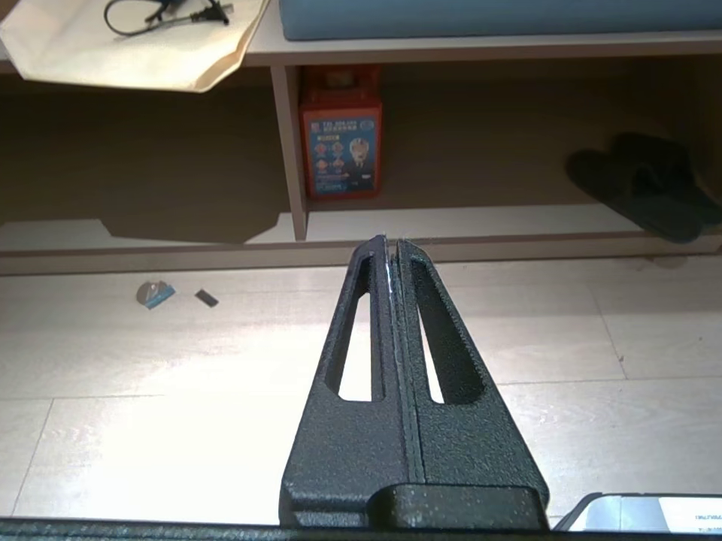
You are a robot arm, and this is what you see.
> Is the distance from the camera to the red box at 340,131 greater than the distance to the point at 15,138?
No
